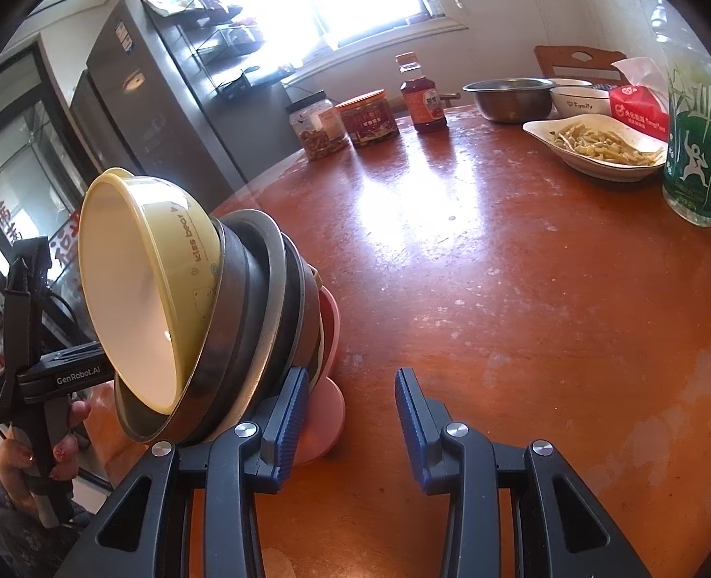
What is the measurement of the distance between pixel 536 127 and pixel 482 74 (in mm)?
1069

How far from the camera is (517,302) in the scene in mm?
151

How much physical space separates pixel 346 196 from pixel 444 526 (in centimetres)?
34.7

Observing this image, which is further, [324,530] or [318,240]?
[318,240]

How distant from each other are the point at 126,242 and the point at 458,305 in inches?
8.08

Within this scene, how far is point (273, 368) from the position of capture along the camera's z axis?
105mm

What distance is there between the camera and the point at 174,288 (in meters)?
0.083

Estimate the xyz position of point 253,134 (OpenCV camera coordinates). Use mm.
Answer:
(-421, -648, 1030)

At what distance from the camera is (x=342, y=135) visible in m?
0.560

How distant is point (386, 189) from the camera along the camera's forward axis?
12.79 inches

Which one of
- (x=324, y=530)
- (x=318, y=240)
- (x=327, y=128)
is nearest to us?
(x=324, y=530)

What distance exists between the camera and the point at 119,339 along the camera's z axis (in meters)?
0.131

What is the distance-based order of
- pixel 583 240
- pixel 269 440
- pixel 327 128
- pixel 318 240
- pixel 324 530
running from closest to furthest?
1. pixel 269 440
2. pixel 324 530
3. pixel 583 240
4. pixel 318 240
5. pixel 327 128

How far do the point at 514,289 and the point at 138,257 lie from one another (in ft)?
0.758

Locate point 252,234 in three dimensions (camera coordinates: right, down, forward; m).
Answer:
(-0.056, -0.030, 0.148)

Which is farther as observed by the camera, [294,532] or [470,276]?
[470,276]

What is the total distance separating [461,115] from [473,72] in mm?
807

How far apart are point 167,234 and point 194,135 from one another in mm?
1023

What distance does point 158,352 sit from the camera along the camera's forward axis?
13.9cm

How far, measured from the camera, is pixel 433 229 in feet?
0.767

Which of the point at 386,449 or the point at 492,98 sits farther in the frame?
the point at 492,98

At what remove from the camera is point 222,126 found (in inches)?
34.85

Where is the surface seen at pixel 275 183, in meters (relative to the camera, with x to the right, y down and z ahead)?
(-0.168, -0.222, 0.564)
